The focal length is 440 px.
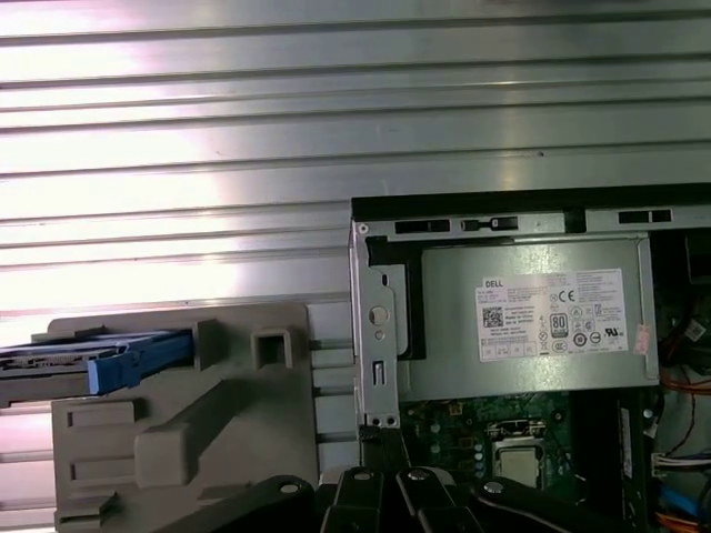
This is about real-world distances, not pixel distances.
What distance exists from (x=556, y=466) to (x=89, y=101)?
503mm

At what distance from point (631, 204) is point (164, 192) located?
345 millimetres

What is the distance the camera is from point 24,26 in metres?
0.380

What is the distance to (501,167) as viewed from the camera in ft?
1.267

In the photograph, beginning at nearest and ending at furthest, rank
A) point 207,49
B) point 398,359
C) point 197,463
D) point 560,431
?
point 398,359
point 197,463
point 560,431
point 207,49

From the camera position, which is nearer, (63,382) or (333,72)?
(63,382)

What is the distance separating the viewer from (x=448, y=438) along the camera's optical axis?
0.354 meters

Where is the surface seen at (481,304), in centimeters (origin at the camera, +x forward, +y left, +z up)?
(22.2, -6.3, -1.7)

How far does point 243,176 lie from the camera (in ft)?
1.248

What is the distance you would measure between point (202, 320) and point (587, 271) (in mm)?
291

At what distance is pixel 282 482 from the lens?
10.3cm

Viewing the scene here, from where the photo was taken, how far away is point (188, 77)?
0.382m

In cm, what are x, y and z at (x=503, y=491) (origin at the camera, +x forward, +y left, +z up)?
(10.4, -3.5, -5.2)

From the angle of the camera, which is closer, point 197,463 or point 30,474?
point 197,463

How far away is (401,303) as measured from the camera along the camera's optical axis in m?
0.208

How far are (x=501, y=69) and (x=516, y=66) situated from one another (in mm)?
14

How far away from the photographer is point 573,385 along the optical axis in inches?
8.72

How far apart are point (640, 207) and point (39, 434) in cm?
46.9

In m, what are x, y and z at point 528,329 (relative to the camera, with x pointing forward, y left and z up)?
(0.222, -0.087, -0.029)

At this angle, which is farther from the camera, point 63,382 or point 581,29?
point 581,29

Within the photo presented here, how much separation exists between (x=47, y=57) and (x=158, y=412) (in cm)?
32.3

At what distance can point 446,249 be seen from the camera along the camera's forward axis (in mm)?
221

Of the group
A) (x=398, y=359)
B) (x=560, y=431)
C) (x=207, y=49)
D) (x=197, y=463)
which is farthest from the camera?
(x=207, y=49)
